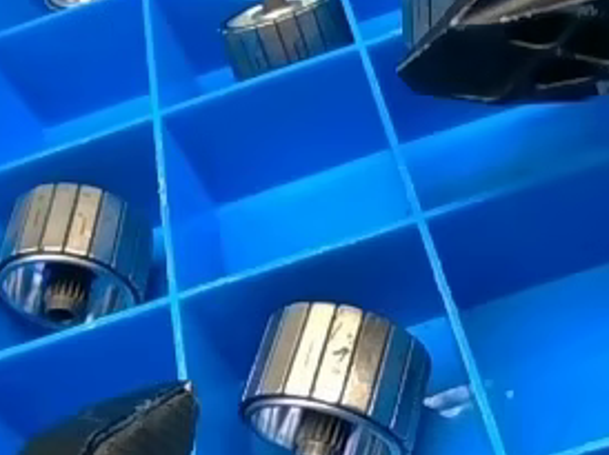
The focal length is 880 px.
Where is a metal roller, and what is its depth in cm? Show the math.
Location: (336, 385)
Edge pixels: (253, 370), (420, 405)
Size in the image = √((420 − 253)² + (405 − 370)²) = 171 px
Physical size ≈ 3.2 cm
Distance from the camera = focal length × physical size ÷ size in the image = 880 × 3.2 ÷ 171 = 16.5 cm
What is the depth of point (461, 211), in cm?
16.6
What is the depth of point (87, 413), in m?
0.09
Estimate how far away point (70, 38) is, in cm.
22.9
